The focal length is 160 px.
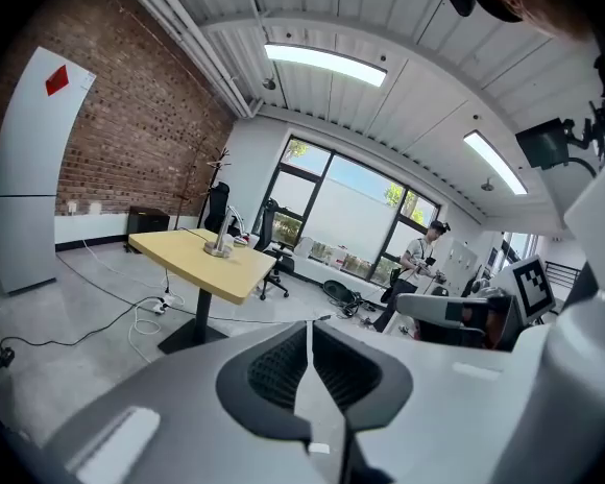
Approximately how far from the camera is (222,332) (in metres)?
1.129

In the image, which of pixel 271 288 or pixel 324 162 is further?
pixel 324 162

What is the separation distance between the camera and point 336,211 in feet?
10.209

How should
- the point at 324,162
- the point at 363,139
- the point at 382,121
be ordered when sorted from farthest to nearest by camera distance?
the point at 324,162
the point at 363,139
the point at 382,121

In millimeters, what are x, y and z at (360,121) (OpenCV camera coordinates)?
(950, -2041, 2181)

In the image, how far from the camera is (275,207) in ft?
6.872

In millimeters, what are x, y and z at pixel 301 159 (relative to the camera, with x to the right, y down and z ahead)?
(-21, -1737, 3080)

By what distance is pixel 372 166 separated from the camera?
290.7 cm

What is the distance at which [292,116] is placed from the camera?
2.584 meters

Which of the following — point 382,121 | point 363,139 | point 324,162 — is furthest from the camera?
point 324,162

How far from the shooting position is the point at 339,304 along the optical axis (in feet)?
8.342

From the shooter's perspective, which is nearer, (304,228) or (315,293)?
(315,293)

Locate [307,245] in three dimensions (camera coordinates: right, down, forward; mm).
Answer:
(90, 71, 3072)

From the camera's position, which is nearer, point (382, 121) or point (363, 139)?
point (382, 121)

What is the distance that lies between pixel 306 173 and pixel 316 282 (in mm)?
2199

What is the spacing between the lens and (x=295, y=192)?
10.353 feet

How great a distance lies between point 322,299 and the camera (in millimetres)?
2522

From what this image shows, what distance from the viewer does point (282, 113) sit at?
8.501 feet

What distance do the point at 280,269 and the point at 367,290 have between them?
1.944 metres

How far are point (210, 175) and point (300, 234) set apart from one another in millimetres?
2238

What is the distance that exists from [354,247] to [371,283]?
2.906ft

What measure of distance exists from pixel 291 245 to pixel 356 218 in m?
1.432

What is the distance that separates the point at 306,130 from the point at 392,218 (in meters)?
2.514
